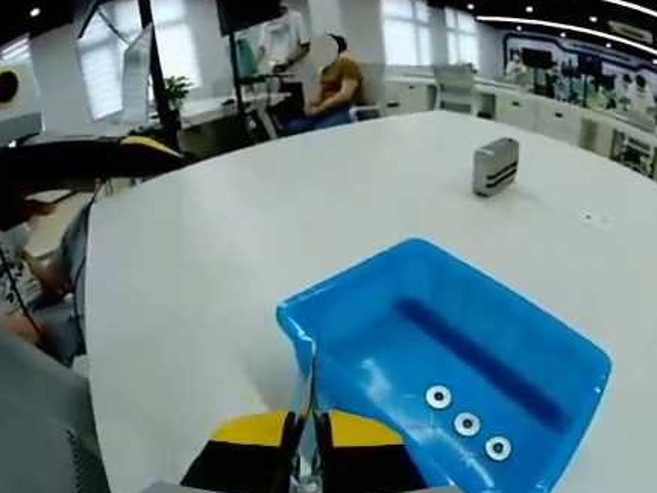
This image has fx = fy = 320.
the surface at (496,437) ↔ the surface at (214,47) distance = 452.0 cm
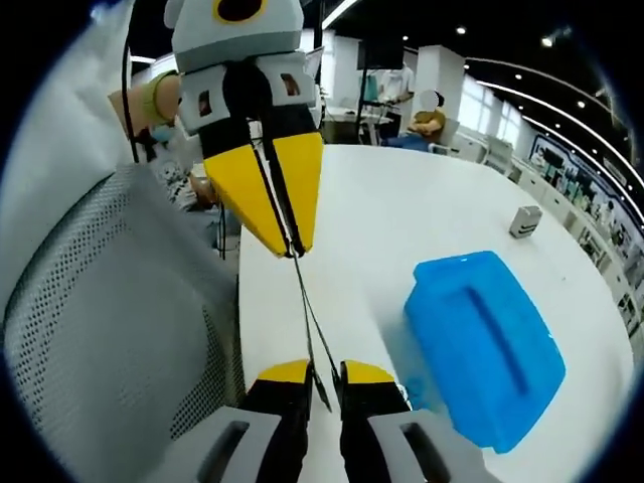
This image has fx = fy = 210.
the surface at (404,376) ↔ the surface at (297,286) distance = 13.0 cm
